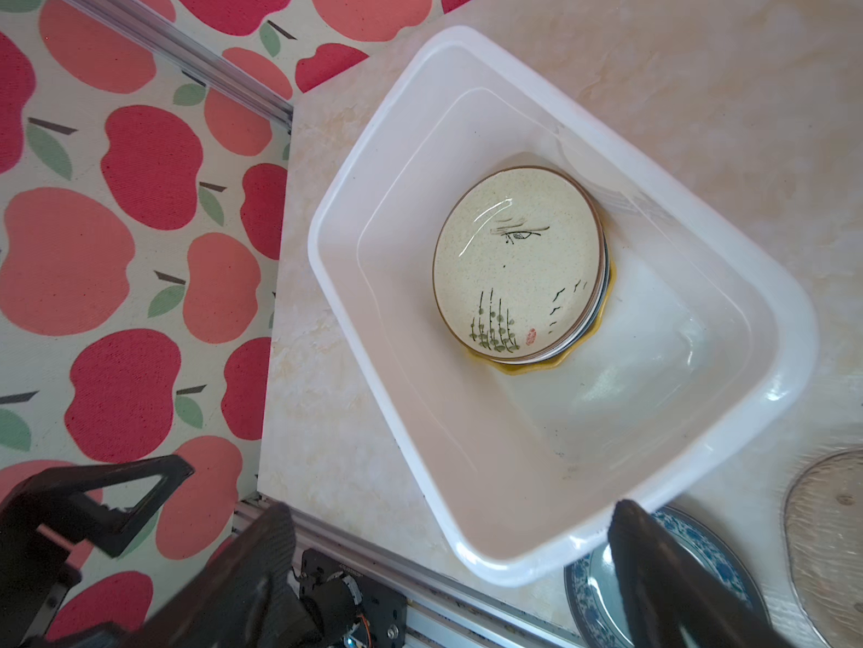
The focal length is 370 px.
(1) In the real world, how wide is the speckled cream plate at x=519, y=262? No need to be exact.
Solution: about 176mm
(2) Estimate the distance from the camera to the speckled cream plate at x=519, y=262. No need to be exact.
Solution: about 373mm
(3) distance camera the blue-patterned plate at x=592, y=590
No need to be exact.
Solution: about 346mm
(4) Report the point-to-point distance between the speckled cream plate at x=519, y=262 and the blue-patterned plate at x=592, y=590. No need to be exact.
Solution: about 301mm
